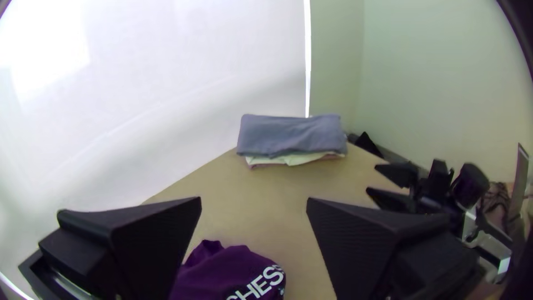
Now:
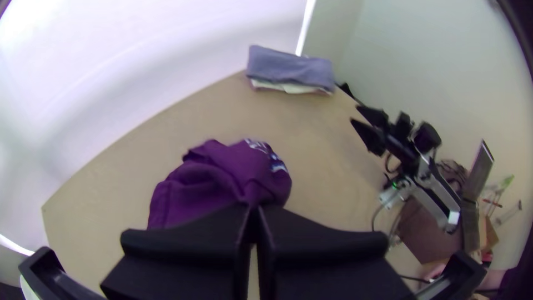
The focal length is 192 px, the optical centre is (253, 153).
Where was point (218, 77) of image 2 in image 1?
[216, 154]
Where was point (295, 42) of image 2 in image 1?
[302, 100]
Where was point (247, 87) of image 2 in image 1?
[242, 166]
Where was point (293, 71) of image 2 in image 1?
[292, 138]
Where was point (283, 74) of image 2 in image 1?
[281, 145]
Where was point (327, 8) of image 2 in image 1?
[326, 53]
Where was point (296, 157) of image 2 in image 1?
[301, 250]
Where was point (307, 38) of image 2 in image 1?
[312, 93]
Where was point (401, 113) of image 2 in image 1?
[435, 162]
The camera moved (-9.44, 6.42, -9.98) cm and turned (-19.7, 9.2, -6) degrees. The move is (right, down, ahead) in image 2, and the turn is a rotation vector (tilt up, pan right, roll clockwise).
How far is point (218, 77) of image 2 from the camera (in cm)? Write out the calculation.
Match in image 1: (216, 154)
Lens distortion: too large to triangulate
Depth by eye ≈ 76.5 cm
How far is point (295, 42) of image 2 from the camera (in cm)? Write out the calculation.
Match in image 1: (302, 100)
Lens distortion: too large to triangulate
Depth by eye ≈ 97.7 cm
